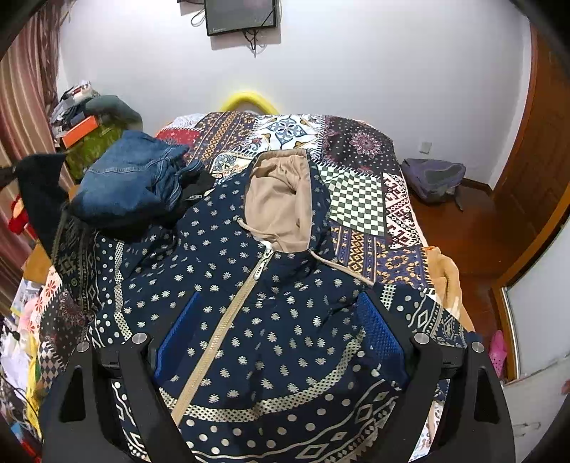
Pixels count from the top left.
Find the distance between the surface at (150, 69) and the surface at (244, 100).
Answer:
726 mm.
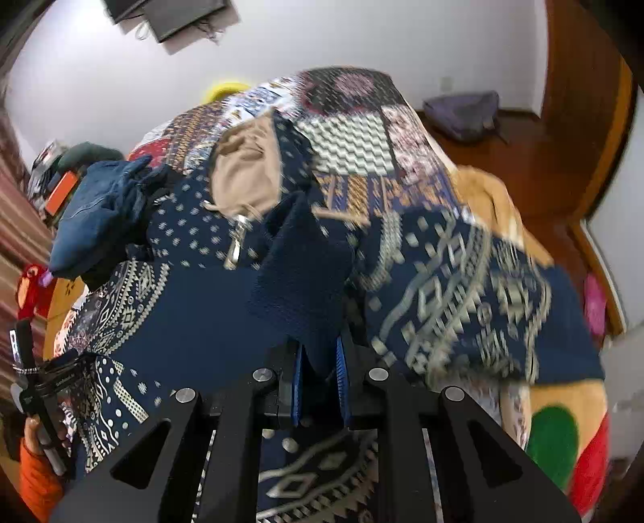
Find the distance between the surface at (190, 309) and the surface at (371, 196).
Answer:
265 mm.
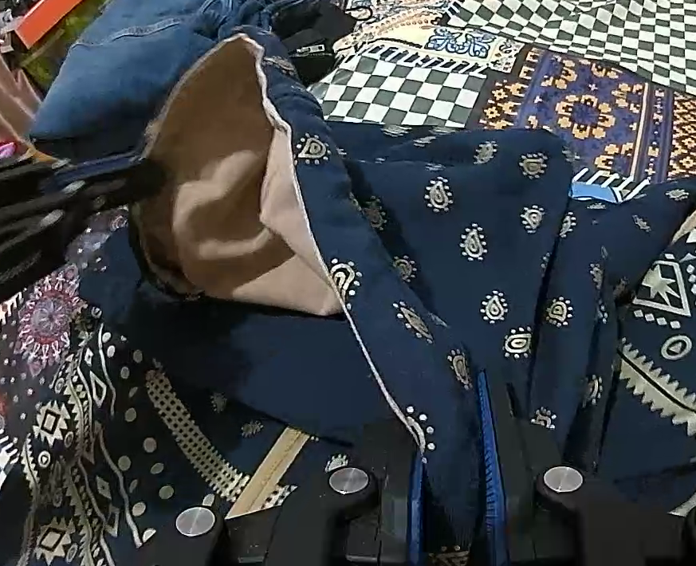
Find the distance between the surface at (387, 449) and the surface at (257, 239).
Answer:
133 mm.
